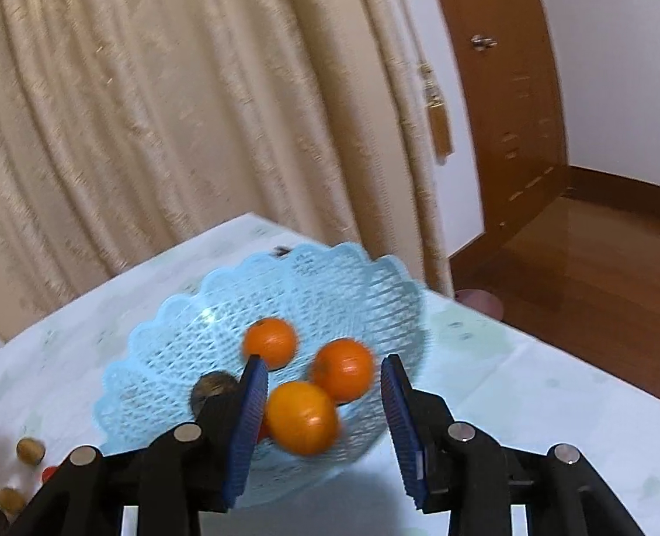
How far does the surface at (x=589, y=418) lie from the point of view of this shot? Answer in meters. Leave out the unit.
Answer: 0.141
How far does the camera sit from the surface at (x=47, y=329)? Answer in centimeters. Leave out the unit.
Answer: 42.3
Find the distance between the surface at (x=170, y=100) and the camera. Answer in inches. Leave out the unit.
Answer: 26.7
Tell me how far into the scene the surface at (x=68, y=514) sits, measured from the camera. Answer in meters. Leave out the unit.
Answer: 0.042
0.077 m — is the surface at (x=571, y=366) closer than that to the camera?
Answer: no
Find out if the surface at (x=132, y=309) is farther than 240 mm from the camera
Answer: yes
